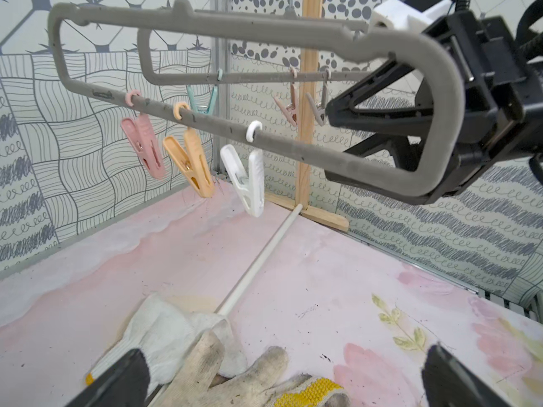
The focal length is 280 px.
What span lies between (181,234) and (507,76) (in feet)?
1.624

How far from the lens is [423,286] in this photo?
46.8 centimetres

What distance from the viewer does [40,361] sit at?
0.329 metres

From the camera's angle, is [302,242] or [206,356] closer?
[206,356]

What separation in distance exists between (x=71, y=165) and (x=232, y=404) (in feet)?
1.391

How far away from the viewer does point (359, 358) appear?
0.358m

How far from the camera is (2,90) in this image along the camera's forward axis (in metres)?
0.379

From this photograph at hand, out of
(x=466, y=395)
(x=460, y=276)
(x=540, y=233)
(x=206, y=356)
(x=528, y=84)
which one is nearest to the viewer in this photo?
(x=466, y=395)

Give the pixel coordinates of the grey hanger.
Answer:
(301, 149)

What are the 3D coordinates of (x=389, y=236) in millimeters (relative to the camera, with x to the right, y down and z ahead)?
(259, 68, 605)

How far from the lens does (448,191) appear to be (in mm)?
200

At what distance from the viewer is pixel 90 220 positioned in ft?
1.762

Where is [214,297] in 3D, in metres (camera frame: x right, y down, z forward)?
(-0.081, 0.129, 0.416)

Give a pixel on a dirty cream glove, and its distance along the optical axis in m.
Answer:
[193,386], 0.286 m

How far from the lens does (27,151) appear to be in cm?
42.2

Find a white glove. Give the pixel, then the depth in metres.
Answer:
[163,337], 0.324 metres

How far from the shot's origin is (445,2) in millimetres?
195

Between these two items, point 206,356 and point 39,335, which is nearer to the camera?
point 206,356

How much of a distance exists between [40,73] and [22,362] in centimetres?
34.4

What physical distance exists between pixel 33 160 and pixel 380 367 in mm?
554
